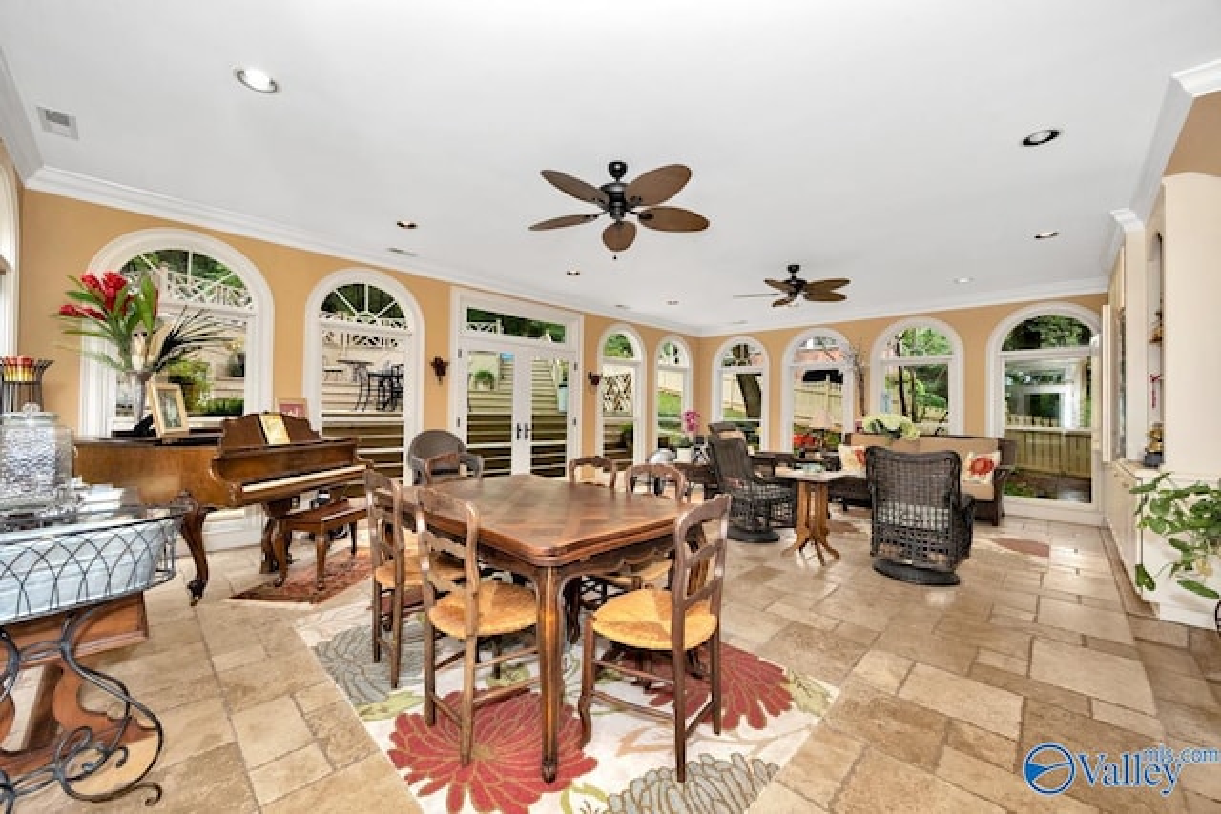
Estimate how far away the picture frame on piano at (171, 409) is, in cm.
286.3
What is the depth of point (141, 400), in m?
2.785
